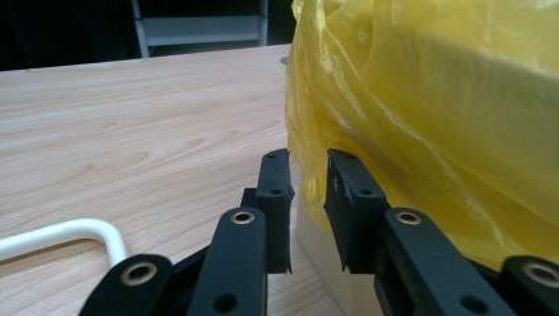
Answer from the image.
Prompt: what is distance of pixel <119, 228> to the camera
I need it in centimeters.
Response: 18.7

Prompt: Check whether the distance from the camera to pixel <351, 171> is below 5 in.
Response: yes

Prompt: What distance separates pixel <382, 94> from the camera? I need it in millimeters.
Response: 93

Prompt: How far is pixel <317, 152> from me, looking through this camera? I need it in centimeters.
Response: 11.9

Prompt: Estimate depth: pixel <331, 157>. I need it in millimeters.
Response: 97

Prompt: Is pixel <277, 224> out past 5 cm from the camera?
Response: yes

